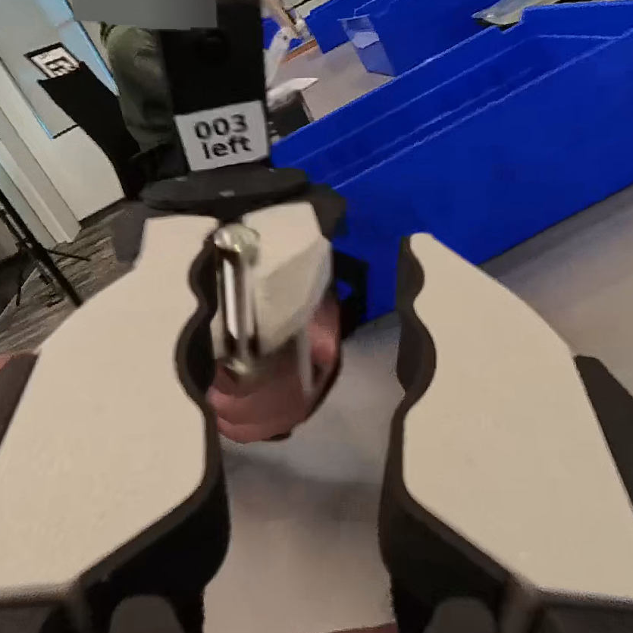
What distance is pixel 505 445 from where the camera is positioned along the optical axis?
79mm

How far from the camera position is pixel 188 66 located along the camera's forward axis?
9.81 inches

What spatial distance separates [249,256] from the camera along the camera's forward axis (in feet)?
0.47

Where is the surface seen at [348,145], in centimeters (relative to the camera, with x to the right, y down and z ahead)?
(2.8, -16.1, 55.8)

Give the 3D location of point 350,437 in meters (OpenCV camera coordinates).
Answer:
(0.018, 0.065, 0.343)

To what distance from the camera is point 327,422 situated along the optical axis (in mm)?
362

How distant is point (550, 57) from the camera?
54.1 cm

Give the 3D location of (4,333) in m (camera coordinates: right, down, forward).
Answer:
(-1.848, 0.081, 3.587)

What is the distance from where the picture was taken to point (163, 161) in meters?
2.31

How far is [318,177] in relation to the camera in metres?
0.57

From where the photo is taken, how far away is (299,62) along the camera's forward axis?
1684 mm

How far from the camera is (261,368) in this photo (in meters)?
0.25
